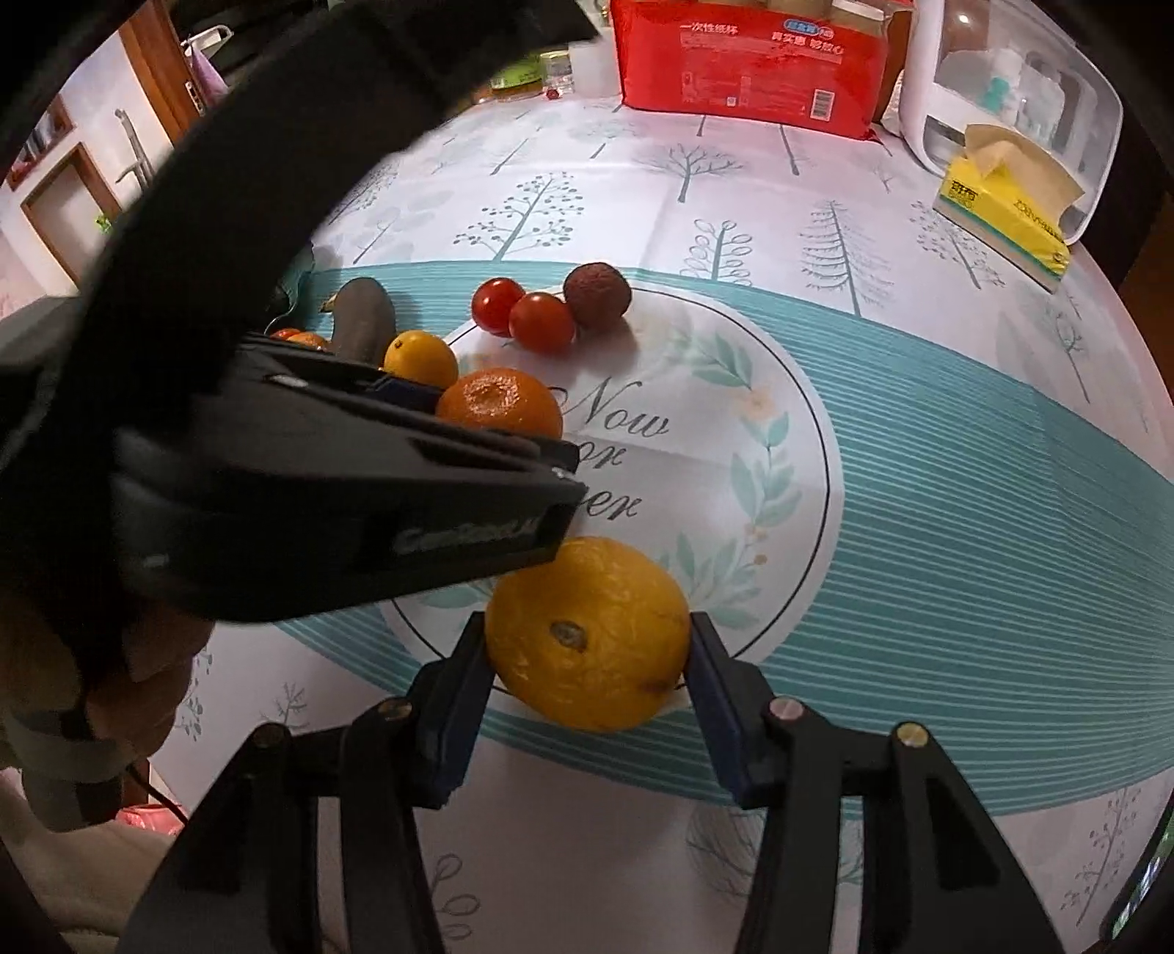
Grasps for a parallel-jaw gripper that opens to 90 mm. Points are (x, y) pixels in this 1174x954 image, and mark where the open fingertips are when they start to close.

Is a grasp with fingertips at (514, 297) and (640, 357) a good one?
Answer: No

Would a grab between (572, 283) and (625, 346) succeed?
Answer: Yes

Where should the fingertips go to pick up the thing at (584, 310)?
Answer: [[496, 363], [639, 291]]

